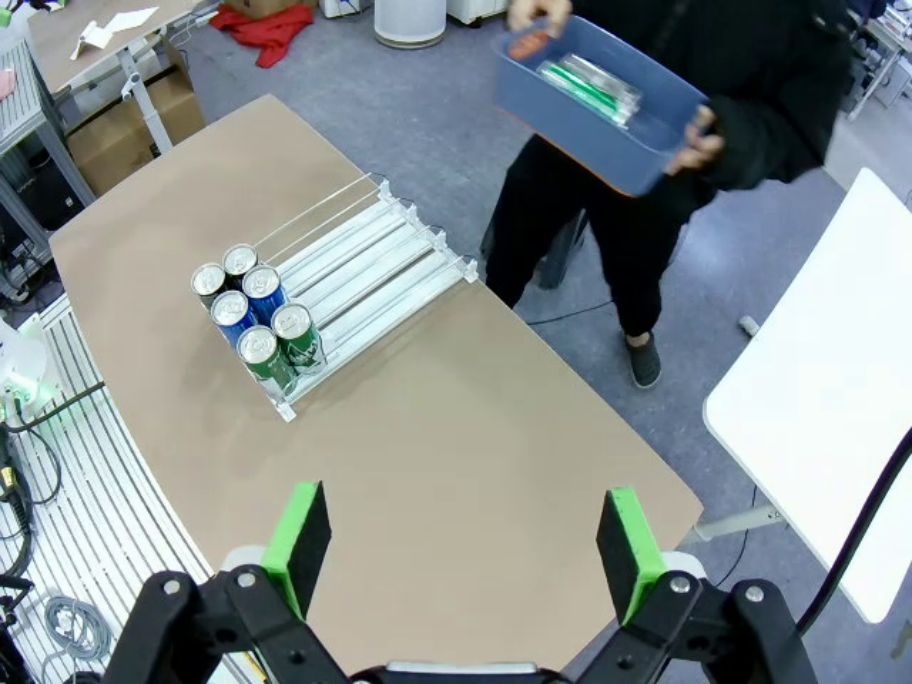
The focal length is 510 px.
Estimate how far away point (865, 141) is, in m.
2.658
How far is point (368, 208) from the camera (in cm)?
86.6
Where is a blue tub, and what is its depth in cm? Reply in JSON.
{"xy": [629, 160], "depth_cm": 60.2}
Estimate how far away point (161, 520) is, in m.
0.754
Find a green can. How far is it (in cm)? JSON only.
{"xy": [292, 324], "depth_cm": 61.9}
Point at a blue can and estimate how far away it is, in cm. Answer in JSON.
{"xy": [232, 314], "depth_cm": 61.7}
